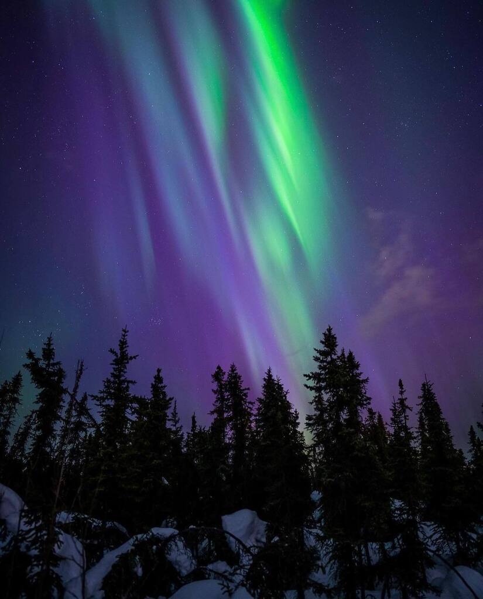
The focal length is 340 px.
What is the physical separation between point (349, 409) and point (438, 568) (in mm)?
18984

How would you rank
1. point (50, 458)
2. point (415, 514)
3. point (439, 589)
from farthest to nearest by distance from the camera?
point (415, 514) → point (439, 589) → point (50, 458)

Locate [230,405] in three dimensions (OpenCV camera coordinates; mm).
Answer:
(-1214, 11601, 36969)

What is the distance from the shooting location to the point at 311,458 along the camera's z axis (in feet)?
83.7

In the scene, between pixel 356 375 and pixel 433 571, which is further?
pixel 433 571

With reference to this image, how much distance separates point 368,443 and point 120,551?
1411 centimetres

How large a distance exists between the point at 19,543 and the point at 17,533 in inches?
86.4

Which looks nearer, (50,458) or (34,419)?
(50,458)

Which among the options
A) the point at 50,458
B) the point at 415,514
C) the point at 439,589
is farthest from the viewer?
the point at 415,514

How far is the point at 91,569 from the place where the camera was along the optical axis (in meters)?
9.84

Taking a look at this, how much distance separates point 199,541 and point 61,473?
7.05 metres

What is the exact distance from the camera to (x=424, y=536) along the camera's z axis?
100 feet

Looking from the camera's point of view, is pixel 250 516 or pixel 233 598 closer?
pixel 233 598

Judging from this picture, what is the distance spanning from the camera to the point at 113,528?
58.0 ft

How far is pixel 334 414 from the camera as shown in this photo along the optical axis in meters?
20.8

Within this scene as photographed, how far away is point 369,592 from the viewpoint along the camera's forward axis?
25469 millimetres

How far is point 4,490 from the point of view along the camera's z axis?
824 centimetres

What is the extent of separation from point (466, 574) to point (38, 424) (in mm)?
31805

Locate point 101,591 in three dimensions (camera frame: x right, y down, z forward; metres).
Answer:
(-3.94, 8.22, 9.54)

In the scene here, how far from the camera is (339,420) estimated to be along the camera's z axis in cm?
2064

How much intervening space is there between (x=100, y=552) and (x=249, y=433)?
20.0 metres

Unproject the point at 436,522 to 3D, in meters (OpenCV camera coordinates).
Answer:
(14.60, 16.73, 25.36)

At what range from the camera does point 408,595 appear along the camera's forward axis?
871 inches
